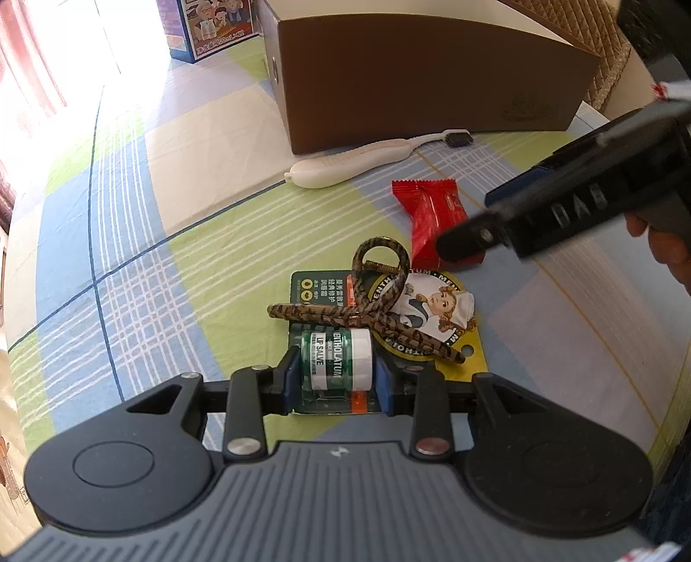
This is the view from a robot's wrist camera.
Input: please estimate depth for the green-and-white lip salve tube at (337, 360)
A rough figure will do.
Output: 0.14m
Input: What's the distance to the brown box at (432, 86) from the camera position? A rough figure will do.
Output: 0.22m
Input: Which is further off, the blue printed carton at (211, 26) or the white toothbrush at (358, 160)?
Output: the blue printed carton
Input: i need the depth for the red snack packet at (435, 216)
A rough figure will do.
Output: 0.19m
